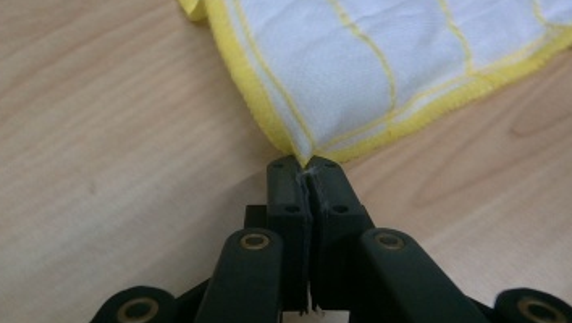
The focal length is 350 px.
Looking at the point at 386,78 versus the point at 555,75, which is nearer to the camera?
the point at 386,78

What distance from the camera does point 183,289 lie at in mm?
99

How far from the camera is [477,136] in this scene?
13.1cm

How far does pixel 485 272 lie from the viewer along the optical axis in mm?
110

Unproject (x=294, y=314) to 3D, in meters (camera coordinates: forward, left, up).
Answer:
(0.099, -0.002, -0.044)

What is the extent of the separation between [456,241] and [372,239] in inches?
2.21

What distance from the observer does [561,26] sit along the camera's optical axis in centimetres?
15.5

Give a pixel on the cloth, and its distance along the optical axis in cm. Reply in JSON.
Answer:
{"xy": [377, 54], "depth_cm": 11.4}

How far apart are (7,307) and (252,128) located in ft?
0.29

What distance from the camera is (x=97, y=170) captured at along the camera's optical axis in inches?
4.38

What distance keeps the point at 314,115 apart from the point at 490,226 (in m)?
0.07

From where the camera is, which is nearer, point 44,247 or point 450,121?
point 44,247

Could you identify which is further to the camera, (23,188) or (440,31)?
(440,31)

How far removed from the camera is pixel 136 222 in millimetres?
105

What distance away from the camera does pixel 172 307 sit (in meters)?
0.06

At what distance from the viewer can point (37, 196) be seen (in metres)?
0.11

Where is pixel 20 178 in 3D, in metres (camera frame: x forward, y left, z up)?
(0.107, 0.085, -0.005)

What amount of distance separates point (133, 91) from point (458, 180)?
0.389ft
